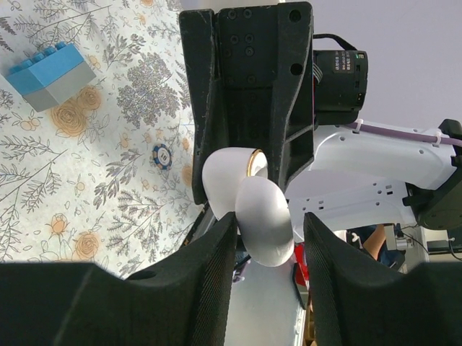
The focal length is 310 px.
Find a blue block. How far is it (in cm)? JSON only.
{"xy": [39, 70], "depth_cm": 28.0}
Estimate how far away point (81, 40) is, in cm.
36.6
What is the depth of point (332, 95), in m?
0.282
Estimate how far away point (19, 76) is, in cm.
27.8
